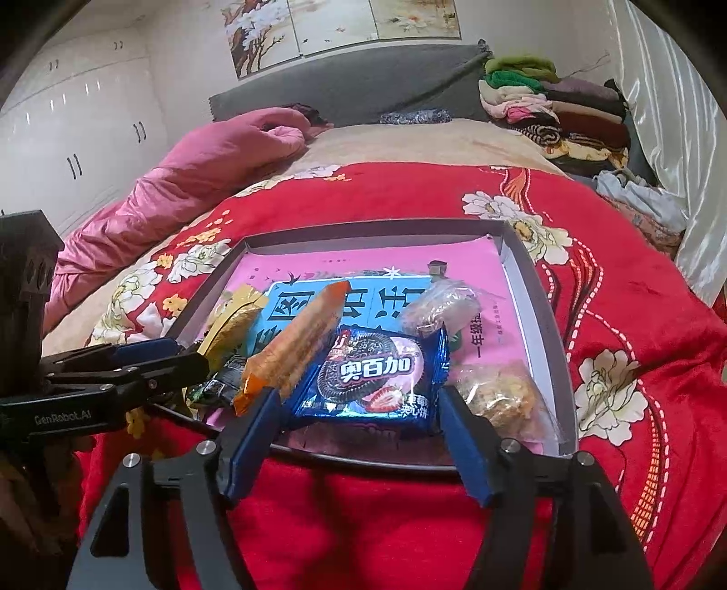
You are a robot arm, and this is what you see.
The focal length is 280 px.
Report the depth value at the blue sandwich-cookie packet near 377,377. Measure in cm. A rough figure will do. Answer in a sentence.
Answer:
The image puts the blue sandwich-cookie packet near 377,377 at a depth of 12 centimeters.
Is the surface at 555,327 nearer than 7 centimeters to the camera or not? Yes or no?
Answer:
no
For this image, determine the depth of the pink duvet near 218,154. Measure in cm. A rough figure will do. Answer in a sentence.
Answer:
Relative to the camera, the pink duvet near 218,154 sits at a depth of 59 centimeters.
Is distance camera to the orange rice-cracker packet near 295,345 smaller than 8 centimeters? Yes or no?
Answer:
no
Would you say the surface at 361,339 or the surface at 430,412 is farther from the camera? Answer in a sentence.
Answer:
Looking at the surface at 361,339 and the surface at 430,412, the one further back is the surface at 361,339.
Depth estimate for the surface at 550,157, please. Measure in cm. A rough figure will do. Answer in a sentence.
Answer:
The surface at 550,157 has a depth from the camera of 100 centimeters.
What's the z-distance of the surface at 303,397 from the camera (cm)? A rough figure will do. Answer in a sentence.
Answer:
From the viewpoint of this photo, the surface at 303,397 is 12 centimeters away.
